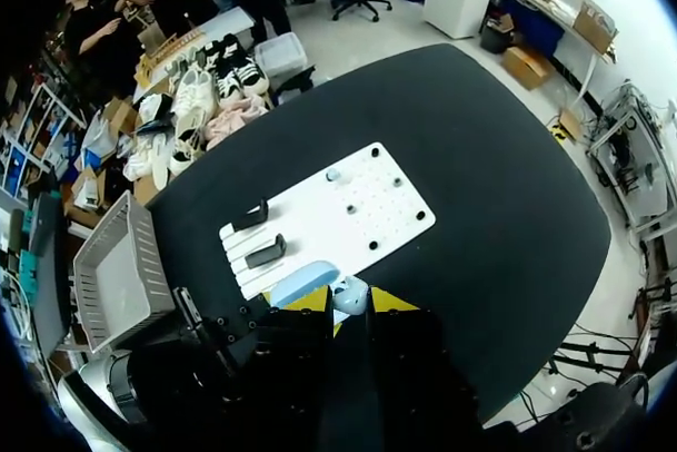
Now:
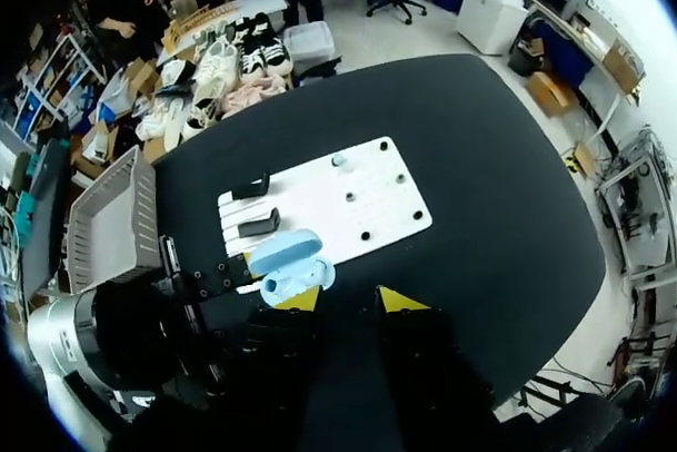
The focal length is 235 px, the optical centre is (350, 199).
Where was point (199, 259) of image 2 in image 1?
[213, 296]
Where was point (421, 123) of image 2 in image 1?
[408, 122]
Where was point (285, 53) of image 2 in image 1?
[259, 72]
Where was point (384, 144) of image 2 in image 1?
[375, 150]
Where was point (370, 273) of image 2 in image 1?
[385, 280]
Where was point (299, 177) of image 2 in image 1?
[297, 198]
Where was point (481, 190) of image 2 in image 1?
[479, 179]
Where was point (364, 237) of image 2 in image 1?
[372, 247]
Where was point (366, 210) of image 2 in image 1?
[369, 220]
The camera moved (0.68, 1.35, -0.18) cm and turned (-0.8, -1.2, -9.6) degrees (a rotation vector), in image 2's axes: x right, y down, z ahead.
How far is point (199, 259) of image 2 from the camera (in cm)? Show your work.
Match in image 1: (213, 296)
Lens distortion: too large to triangulate
Estimated depth: about 31.1 cm
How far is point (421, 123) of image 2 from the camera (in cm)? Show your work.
Match in image 1: (408, 122)
Lens distortion: small
With the camera's turn undone = (408, 122) rotated by (0.8, 1.2, 9.6) degrees = (426, 129)
Disparity in y = 129 - 123 = 6 px, too small to triangulate
Estimated depth: about 39.5 cm
